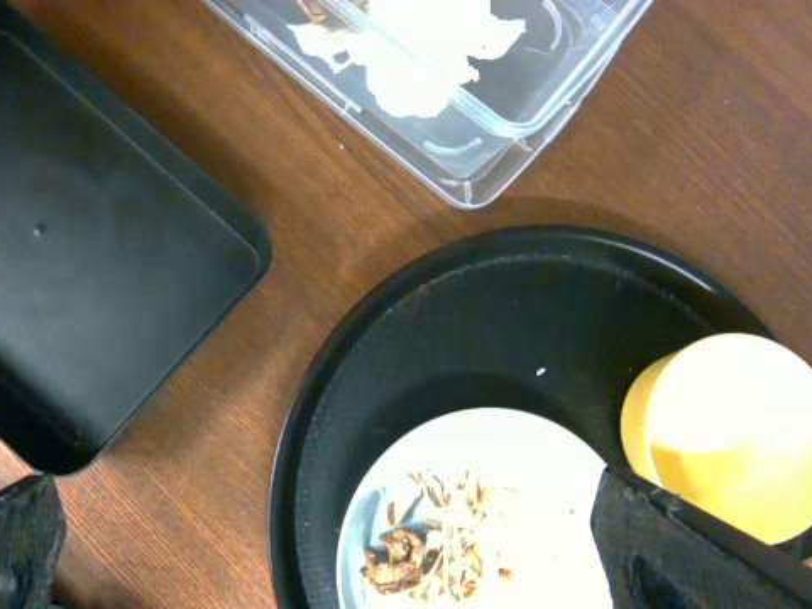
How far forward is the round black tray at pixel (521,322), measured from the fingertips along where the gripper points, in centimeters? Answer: 25.2 centimeters.
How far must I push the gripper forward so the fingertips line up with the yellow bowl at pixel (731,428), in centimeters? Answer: 21.2 centimeters.
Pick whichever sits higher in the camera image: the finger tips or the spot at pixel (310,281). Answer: The spot at pixel (310,281).
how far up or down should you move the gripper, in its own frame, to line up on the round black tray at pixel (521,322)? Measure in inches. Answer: 3.9 inches down.
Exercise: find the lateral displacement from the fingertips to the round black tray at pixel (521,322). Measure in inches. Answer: 4.9 inches to the right.
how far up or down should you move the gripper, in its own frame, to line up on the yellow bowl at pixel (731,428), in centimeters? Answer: 15.5 centimeters down.
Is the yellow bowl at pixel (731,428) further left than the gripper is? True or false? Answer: False.
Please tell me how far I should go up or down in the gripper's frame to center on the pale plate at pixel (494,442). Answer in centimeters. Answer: 15.6 centimeters down.
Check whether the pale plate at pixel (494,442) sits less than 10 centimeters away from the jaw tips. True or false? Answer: False.
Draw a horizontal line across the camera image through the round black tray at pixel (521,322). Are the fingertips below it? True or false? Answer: True.
